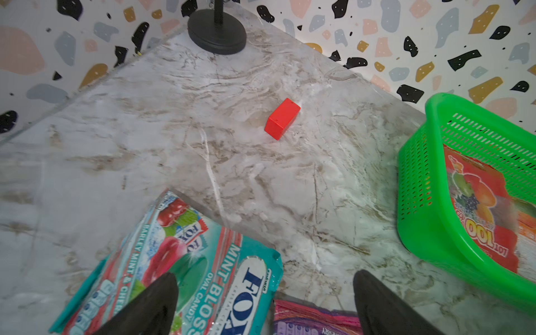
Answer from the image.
What is the depth gap between the gripper fingertips and the black round stand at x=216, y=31, along the approach direction only?
A: 36 cm
B: 18 cm
C: 71 cm
A: 36 cm

How far vertically does the small red block sit from the gripper's forward line, in the gripper's own frame?
A: up by 3 cm
B: down by 3 cm
A: up by 3 cm

Relative to my gripper, is the small red block on the left or the right?
A: left
B: right
B: right

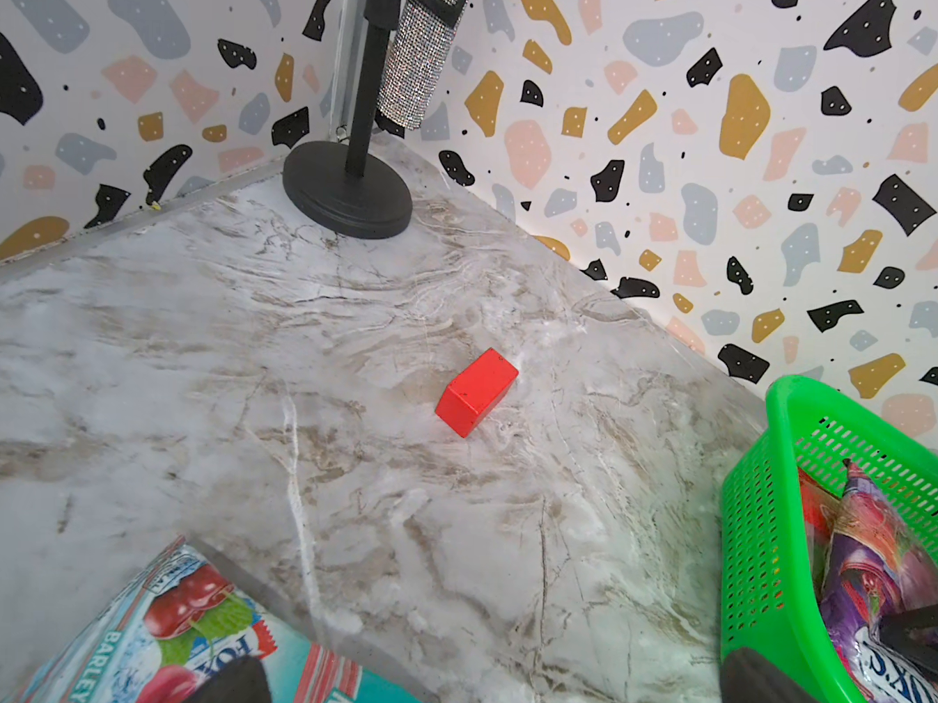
What is the depth gap between the gripper fingertips and the green basket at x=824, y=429, along the approach direction only?
A: 26 cm
B: 13 cm
C: 19 cm
A: 26 cm

How far vertically does the black round stand at x=359, y=206 sit from the gripper's forward line, in the gripper's own frame?
A: up by 5 cm
B: down by 5 cm
A: up by 5 cm

Relative to my gripper, is the black round stand at x=359, y=206 on the left or the right?
A: right
B: left
B: left

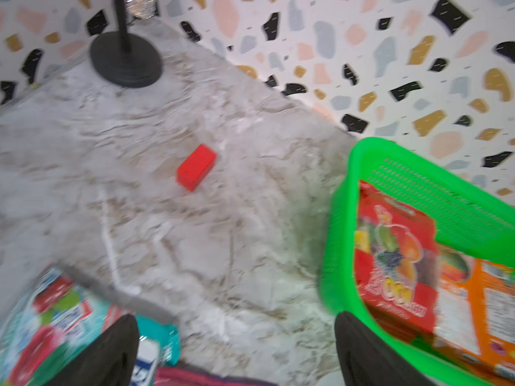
What is the depth gap between the gripper fingertips and the black round stand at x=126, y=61, along the approach direction only?
A: 34 cm
B: 7 cm
C: 16 cm
D: 73 cm
A: 34 cm

How far vertically does the black round stand sit from the gripper's forward line, in the gripper's own frame?
A: down by 12 cm
B: up by 12 cm
B: up by 12 cm

Relative to my gripper, is the small red block on the left or the right?
A: right
B: left
B: left

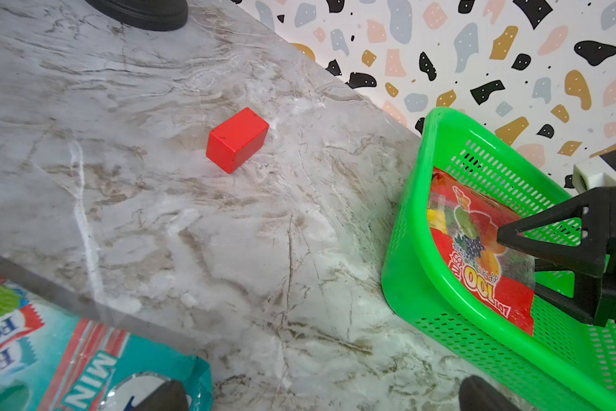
What is the depth gap between the gripper fingertips and the small red block, along the approach direction only?
A: 20 cm
B: 35 cm
A: 20 cm

How far vertically does the small red block sit from the gripper's forward line, in the gripper's own frame?
A: up by 5 cm
B: down by 5 cm
A: up by 5 cm

Relative to my gripper, is the teal candy bag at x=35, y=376 on the left or the right?
A: right
B: left
B: left

